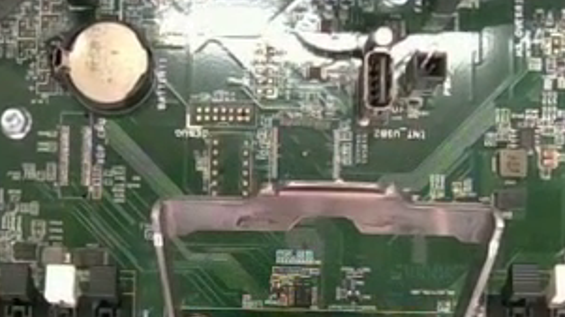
the coin battery - width (centimeters)	2.3
